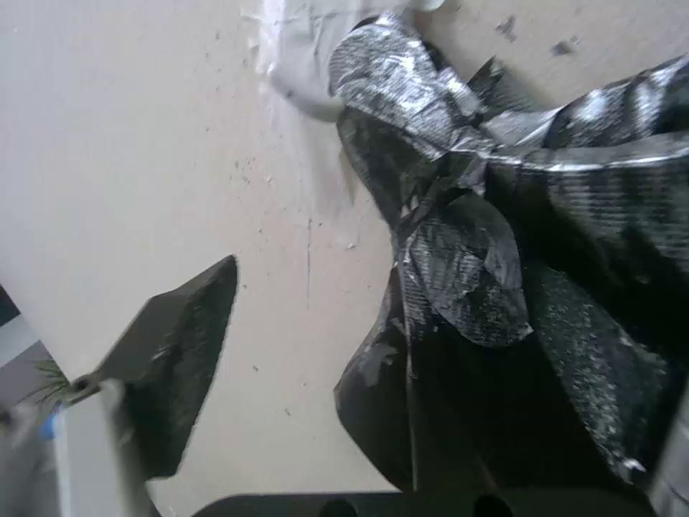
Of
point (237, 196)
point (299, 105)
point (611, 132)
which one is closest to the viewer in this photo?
point (611, 132)

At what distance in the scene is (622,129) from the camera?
0.086 metres

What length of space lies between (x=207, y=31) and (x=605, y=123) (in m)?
0.177

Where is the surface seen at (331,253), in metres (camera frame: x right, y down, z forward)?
(-0.008, -0.003, 0.192)

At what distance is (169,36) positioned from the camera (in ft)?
0.650

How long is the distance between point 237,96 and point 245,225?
67mm

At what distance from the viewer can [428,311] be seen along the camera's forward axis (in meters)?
0.116

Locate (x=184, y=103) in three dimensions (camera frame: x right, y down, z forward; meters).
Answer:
(-0.100, -0.073, 0.214)

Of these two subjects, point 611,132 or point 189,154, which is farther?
point 189,154

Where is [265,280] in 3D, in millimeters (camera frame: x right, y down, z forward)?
(-55, 11, 242)

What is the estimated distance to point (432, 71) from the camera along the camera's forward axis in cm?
11.1

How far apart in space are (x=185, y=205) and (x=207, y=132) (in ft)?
0.226

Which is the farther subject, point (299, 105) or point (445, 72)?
point (299, 105)

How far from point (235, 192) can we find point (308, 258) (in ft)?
0.198

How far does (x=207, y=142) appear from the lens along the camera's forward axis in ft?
0.715

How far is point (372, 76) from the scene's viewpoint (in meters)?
0.116

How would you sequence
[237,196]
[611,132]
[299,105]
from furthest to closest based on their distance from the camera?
[237,196], [299,105], [611,132]

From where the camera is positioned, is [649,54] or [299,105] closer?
[649,54]

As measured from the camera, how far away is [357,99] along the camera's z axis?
0.389 feet

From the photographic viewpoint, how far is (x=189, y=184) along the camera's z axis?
0.818 feet

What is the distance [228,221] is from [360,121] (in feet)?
0.487

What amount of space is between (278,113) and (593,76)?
129mm

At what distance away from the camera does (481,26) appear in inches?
4.42
